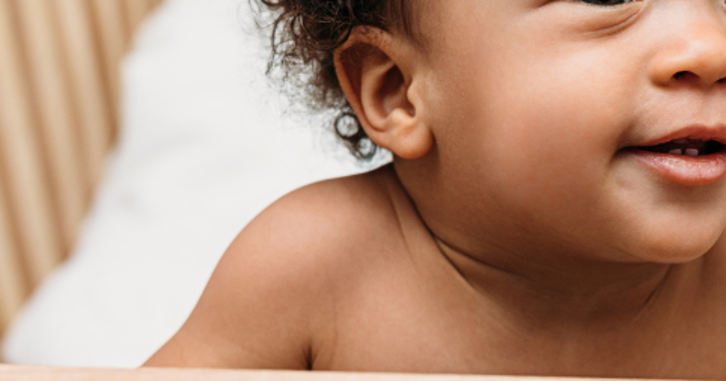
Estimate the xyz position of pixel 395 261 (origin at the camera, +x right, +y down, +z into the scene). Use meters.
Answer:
(0.02, 0.03, 0.74)

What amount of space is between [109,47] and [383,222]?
2.72 feet

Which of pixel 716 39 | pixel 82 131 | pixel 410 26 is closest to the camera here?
pixel 716 39

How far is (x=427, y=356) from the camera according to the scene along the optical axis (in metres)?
0.72

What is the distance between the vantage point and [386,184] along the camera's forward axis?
2.50ft

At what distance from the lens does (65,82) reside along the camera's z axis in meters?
1.41

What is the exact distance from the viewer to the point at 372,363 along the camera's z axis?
2.39 feet

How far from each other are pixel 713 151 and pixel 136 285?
0.74 meters

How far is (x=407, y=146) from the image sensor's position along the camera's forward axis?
2.24ft

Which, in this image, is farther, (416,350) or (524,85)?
(416,350)

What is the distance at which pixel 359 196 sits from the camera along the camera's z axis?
75 centimetres

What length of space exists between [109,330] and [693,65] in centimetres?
75

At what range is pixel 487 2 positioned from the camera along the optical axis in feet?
2.08

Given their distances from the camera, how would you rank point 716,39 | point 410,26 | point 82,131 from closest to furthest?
point 716,39
point 410,26
point 82,131

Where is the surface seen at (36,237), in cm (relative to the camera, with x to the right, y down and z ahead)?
(-28, 4, 137)

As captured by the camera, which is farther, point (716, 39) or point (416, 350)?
point (416, 350)

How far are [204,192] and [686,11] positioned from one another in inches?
32.0

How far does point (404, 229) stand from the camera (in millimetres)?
743

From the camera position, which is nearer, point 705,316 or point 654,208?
point 654,208

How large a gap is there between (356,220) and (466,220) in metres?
0.06

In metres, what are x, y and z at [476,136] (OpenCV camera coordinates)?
(0.05, -0.02, 0.65)

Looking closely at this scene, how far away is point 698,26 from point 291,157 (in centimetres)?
81

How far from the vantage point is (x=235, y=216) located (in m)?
1.31
